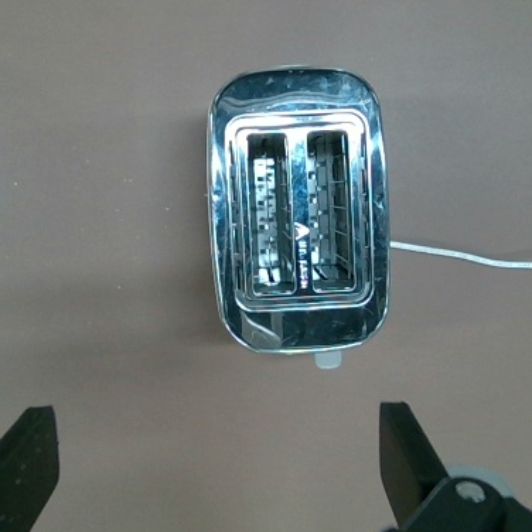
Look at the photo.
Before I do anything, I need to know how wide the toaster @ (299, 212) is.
approx. 6.0 inches
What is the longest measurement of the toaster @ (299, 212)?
approx. 9.7 inches
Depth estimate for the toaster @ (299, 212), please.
approx. 18.6 inches
